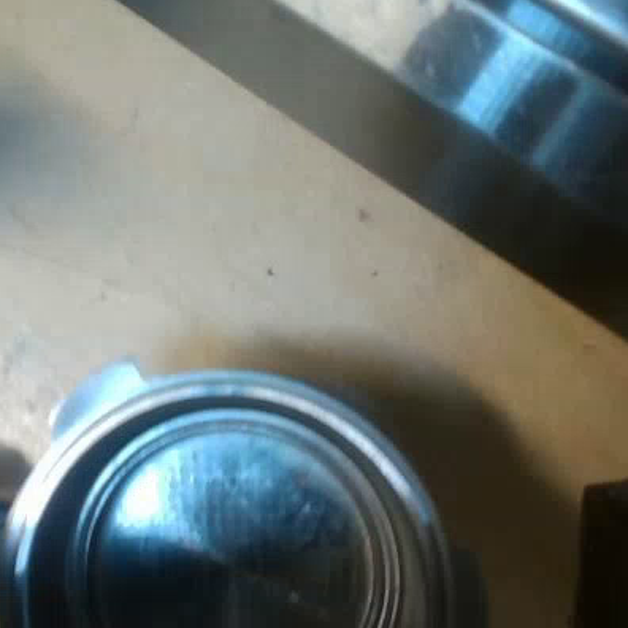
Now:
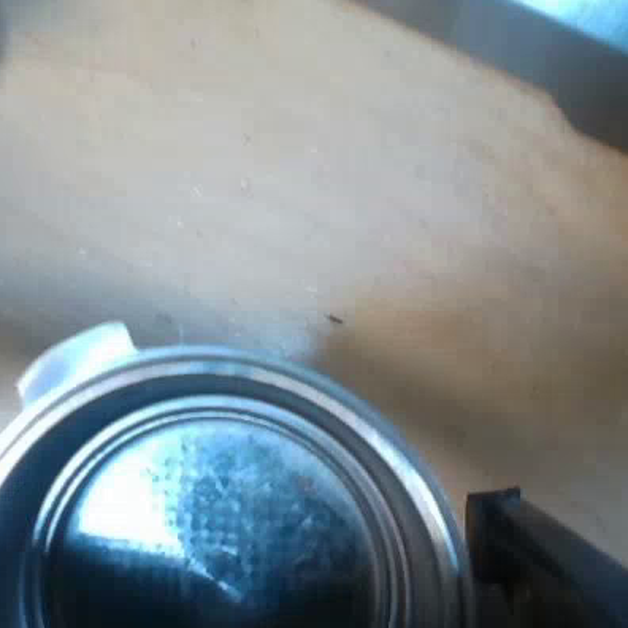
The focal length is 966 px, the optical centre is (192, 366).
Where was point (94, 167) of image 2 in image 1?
hidden
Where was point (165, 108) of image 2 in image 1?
[214, 364]
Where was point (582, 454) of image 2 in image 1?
out of view
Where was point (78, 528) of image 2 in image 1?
moved
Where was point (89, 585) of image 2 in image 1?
moved
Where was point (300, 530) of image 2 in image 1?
moved
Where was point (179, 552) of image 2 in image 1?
moved
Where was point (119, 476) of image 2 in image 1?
moved
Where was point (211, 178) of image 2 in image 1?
hidden
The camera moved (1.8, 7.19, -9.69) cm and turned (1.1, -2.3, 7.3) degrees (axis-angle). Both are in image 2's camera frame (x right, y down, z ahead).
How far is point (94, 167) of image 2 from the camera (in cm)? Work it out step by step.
Match in image 1: hidden, so can't triangulate
Depth ≈ 26.9 cm
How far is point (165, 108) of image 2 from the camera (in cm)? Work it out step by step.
Match in image 1: (214, 364)
Lens distortion: small
With the camera's turn undone = (214, 364) rotated by (-1.1, 2.3, -7.3) degrees = (254, 377)
Disparity in y = 377 - 108 = 269 px
Pixels from centre = 377 - 366 = 11 px
Depth = (focal length * move down - pixels from centre * move ahead) / disparity = (966 * 7.19 - 11 * (-9.69)) / 269 = (6945.54 - (-106.59)) / 269 = 7052.13 / 269 = 26.2 cm
